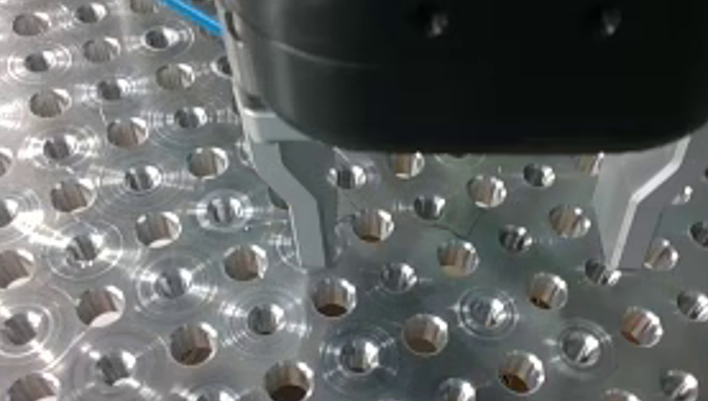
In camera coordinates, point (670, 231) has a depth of 17 cm.
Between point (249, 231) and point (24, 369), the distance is 5 cm.
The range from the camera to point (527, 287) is 16 cm.
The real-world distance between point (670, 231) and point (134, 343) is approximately 12 cm.
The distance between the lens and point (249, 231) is 17 cm.
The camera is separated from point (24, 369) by 15 cm.
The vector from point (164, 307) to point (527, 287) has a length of 7 cm.
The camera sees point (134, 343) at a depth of 15 cm.
